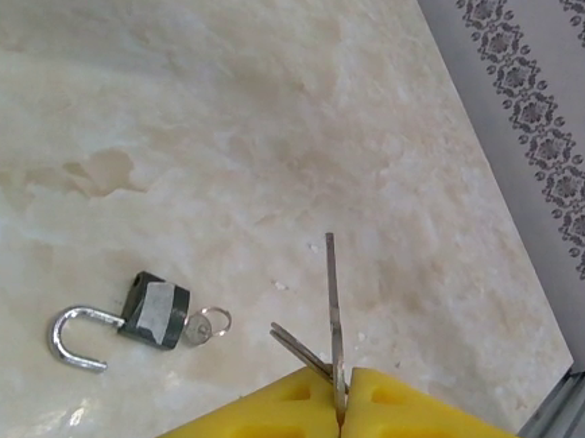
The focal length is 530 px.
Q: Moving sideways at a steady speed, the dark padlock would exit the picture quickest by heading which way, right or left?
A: Left
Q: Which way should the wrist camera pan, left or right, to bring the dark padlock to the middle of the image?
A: Left
